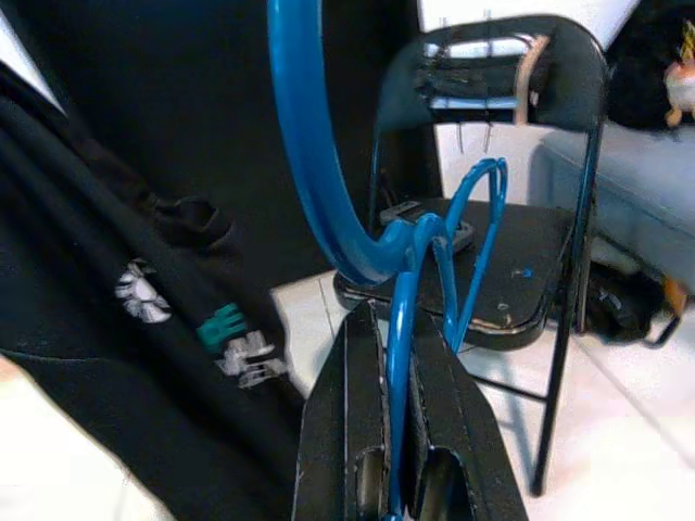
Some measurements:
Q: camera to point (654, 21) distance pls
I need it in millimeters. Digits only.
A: 864
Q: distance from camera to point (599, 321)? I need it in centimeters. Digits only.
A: 94.5
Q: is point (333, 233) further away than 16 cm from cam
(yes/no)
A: no
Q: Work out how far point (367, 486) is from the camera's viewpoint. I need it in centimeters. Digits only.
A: 6.4
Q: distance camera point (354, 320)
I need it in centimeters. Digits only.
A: 9.3
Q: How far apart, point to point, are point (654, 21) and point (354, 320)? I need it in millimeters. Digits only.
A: 1096
